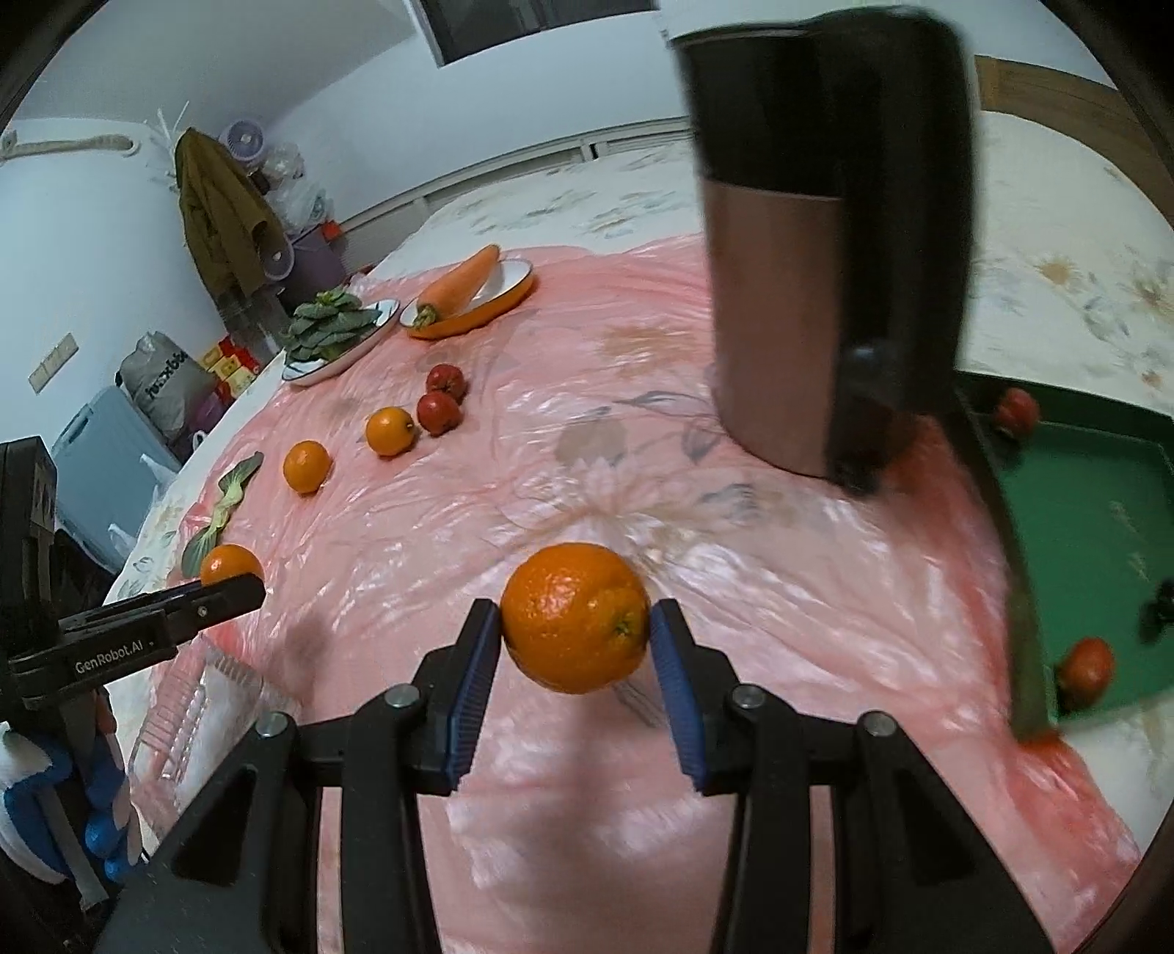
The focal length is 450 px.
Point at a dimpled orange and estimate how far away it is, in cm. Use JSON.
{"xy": [577, 617], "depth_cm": 11.1}
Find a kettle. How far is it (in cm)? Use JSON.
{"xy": [822, 279], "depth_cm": 15.8}
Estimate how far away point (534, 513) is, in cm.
24.6
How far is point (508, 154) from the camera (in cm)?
152.3
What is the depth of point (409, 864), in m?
0.041
